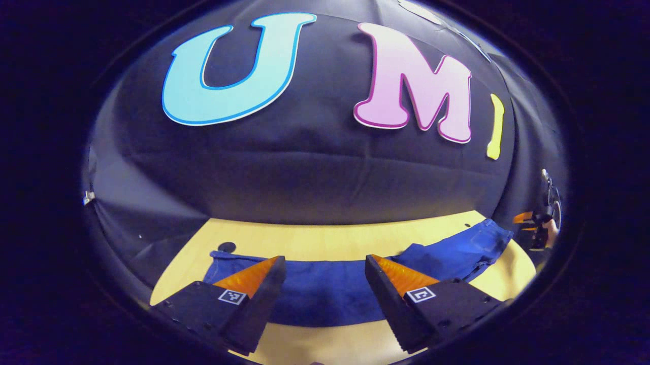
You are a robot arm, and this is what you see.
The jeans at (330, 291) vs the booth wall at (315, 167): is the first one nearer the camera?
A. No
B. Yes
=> B
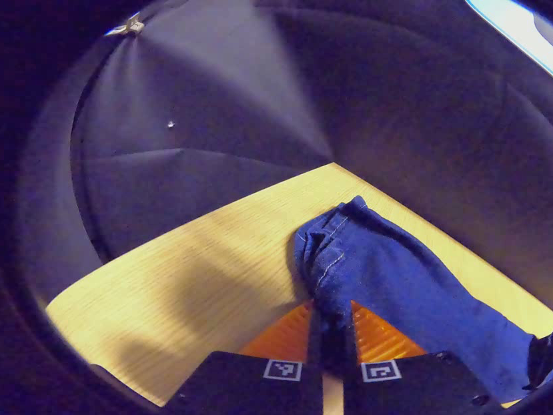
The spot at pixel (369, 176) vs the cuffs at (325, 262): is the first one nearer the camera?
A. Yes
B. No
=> B
